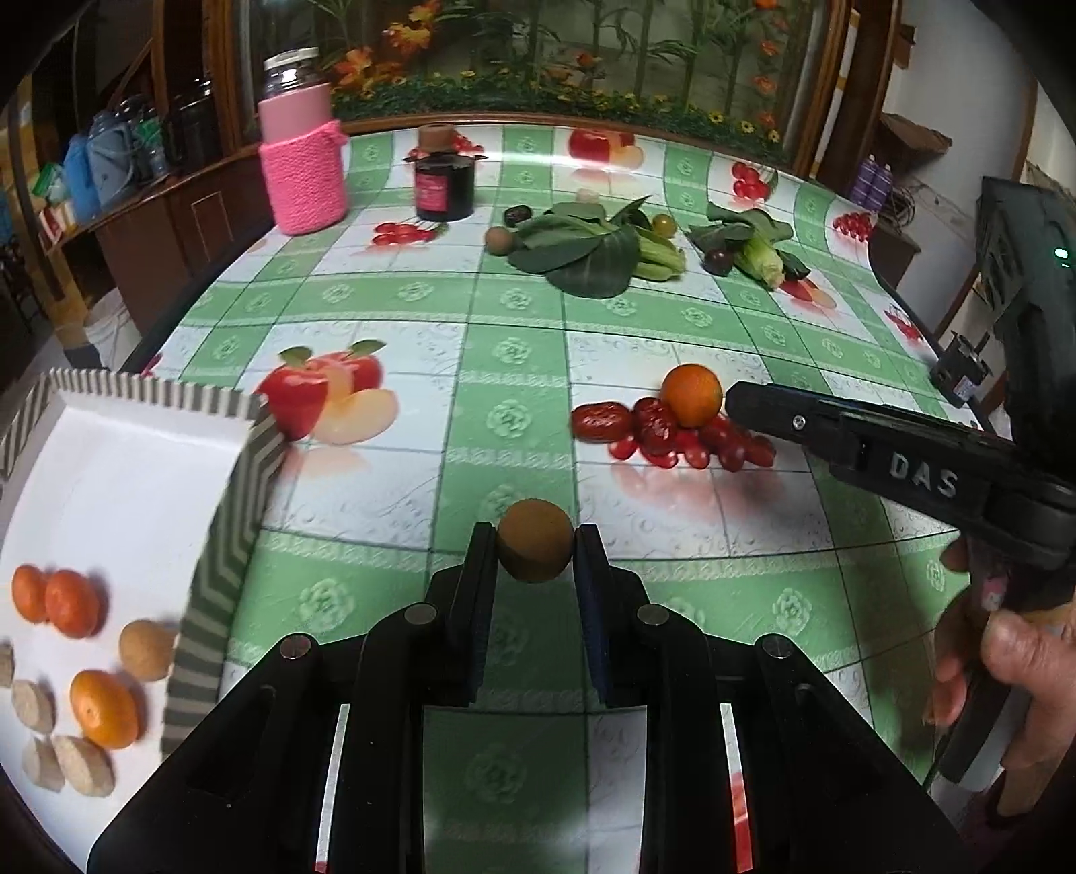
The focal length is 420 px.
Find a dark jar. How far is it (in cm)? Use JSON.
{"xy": [445, 184], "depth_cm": 30.9}
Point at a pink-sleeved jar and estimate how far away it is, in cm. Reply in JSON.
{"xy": [303, 144], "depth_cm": 24.9}
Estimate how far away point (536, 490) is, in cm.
17.8
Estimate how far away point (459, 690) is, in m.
0.066
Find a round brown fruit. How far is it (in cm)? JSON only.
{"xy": [535, 548], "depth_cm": 11.2}
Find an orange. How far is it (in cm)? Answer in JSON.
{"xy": [690, 396], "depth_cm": 19.1}
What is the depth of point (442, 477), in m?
0.177
